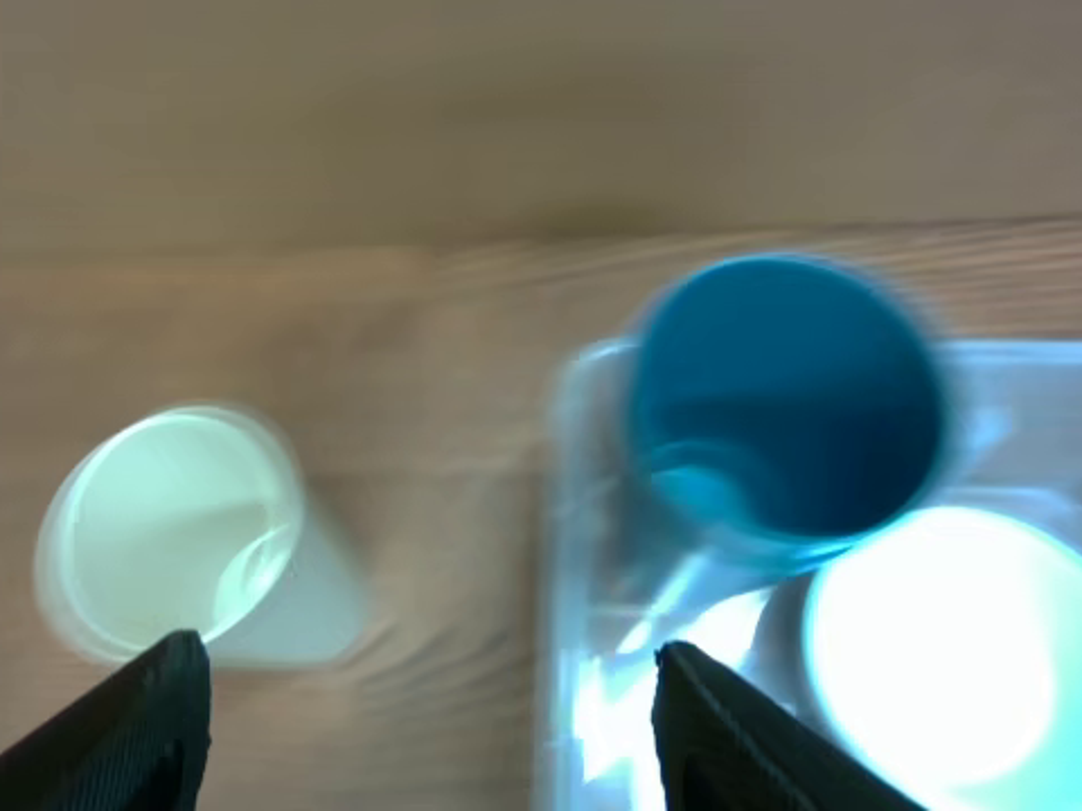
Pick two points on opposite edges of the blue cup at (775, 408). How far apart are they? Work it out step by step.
Real span ≈ 9.0 cm
Opposite edges: (646, 490), (916, 321)
Span in pixels = √((916 - 646)² + (490 - 321)²) = 319 px
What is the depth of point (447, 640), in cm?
39.4
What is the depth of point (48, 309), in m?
0.533
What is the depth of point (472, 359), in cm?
46.1
